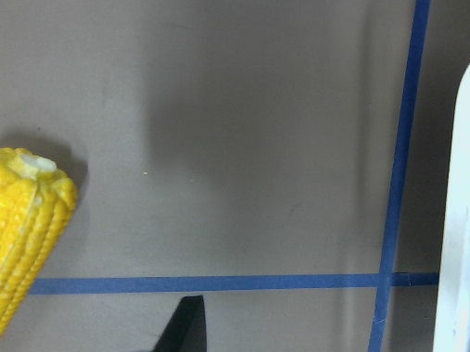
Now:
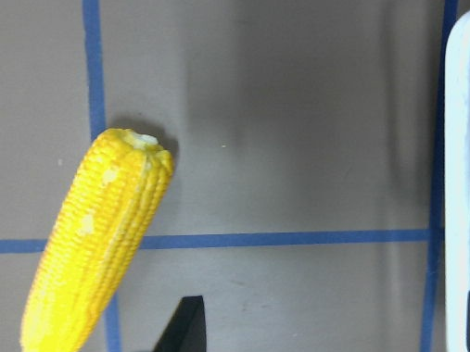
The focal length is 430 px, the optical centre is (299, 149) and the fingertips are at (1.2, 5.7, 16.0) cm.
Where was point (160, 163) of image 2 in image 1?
[57, 196]
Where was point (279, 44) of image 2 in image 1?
[221, 55]
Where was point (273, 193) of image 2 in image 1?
[203, 230]
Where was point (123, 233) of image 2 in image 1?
[2, 284]
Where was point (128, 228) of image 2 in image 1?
[8, 277]
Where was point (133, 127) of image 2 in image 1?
[28, 145]
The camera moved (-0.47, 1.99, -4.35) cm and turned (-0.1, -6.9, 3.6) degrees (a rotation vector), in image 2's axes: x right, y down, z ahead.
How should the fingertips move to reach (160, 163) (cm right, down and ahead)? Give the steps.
Same point in image 1: (57, 196)
Lens distortion: small
Without the rotation = (57, 196) rotated by (0.1, 6.9, -3.6) degrees = (124, 205)
Parallax in y = 205 - 163 = 42 px
Pixels from centre = 205 - 149 = 56 px
Depth = (focal length * move down - pixels from centre * move ahead) / parallax = (430 * 1.99 - 56 * (-4.35)) / 42 = (855.7 - (-243.6)) / 42 = 1099.3 / 42 = 26.2 cm
Right of the camera = (x - centre x) * depth / focal length = (160 - 299) * 26.2 / 430 = -8.5 cm
Down from the camera = (y - centre y) * depth / focal length = (163 - 149) * 26.2 / 430 = 0.9 cm
From the fingertips = (right, down, depth) - fingertips = (-8.5, 0.9, 26.2) - (1.2, 5.7, 16.0) = (-9.7, -4.8, 10.2) cm
Is that point where the fingertips would close? no
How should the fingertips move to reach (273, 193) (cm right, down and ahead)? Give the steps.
Same point in image 1: (203, 230)
Lens distortion: small
Without the rotation = (203, 230) rotated by (0.1, 6.9, -3.6) degrees = (261, 232)
Parallax in y = 232 - 193 = 39 px
Pixels from centre = 232 - 149 = 83 px
Depth = (focal length * move down - pixels from centre * move ahead) / parallax = (430 * 1.99 - 83 * (-4.35)) / 39 = (855.7 - (-361.05)) / 39 = 1216.75 / 39 = 31.2 cm
Right of the camera = (x - centre x) * depth / focal length = (273 - 299) * 31.2 / 430 = -1.9 cm
Down from the camera = (y - centre y) * depth / focal length = (193 - 149) * 31.2 / 430 = 3.2 cm
From the fingertips = (right, down, depth) - fingertips = (-1.9, 3.2, 31.2) - (1.2, 5.7, 16.0) = (-3.1, -2.5, 15.2) cm
Is that point where the fingertips would close? no
